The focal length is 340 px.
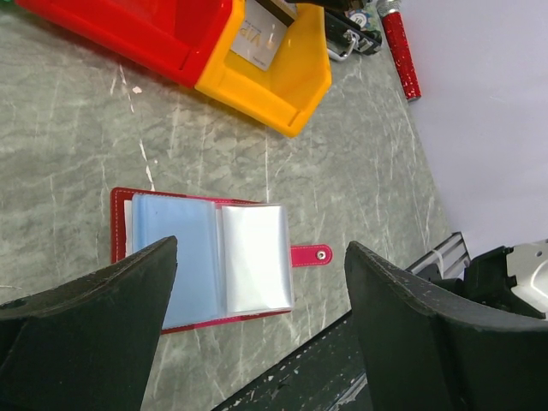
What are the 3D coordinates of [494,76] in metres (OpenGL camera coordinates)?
(0.412, 0.243, -0.615)

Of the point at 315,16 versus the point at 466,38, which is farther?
the point at 466,38

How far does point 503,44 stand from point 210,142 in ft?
1.977

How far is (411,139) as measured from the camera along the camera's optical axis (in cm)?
65.4

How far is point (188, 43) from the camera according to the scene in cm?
27.3

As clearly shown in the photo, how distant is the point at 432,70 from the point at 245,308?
65.8 centimetres

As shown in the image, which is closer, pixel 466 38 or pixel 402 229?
pixel 402 229

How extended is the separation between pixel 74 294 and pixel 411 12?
825 mm

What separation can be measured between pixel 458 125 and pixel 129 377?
0.739m

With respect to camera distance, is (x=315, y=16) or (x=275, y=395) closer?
(x=275, y=395)

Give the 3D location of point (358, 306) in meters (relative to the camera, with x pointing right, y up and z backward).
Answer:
(0.032, -0.037, -0.125)

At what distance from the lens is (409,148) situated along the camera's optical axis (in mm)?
635

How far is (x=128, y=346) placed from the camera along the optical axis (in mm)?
102

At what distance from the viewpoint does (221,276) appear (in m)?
0.267

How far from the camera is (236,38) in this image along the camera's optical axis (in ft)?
1.144

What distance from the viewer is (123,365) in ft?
0.323

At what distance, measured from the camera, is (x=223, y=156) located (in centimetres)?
31.4

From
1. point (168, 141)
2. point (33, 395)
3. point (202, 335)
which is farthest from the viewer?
point (168, 141)

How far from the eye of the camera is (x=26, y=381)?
0.062m

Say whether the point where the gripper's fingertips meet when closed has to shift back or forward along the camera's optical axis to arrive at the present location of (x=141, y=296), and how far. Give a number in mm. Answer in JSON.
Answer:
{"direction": "back", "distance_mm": 38}

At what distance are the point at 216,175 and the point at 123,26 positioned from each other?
13.2 centimetres

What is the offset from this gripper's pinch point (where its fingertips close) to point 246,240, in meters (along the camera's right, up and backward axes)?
(-0.017, -0.010, -0.137)

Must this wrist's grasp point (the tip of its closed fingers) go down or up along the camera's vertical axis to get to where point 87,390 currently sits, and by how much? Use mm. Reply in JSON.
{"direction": "down", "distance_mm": 26}

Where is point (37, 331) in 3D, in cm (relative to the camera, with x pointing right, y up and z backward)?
(-4.4, -2.3, -6.2)

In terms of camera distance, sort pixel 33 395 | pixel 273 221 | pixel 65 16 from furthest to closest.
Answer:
pixel 273 221, pixel 65 16, pixel 33 395

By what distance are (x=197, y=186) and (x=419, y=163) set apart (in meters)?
0.512

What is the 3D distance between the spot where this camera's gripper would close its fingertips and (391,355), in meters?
0.074
